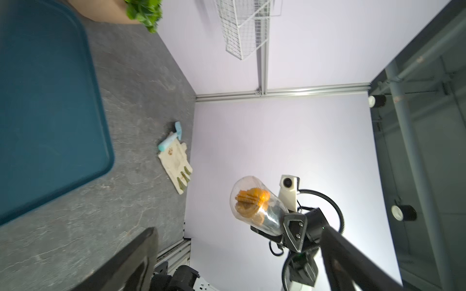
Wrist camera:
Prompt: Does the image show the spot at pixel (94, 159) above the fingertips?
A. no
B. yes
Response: B

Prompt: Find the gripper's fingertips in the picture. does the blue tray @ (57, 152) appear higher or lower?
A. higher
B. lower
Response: A

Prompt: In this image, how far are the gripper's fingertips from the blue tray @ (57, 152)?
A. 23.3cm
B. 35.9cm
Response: B

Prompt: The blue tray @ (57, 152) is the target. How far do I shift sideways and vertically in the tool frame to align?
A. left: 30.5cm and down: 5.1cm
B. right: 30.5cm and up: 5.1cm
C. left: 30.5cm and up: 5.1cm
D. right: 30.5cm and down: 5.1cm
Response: A

